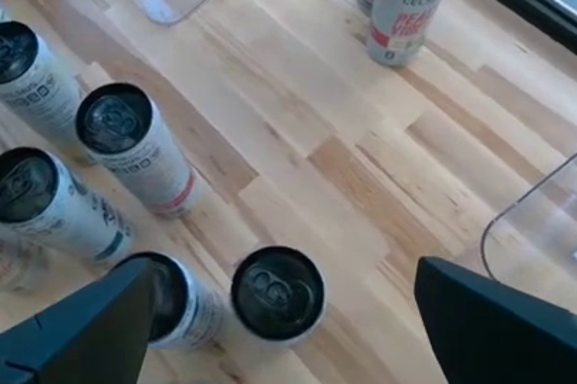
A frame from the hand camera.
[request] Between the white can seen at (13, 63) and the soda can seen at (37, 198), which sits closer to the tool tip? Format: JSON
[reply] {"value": "soda can"}
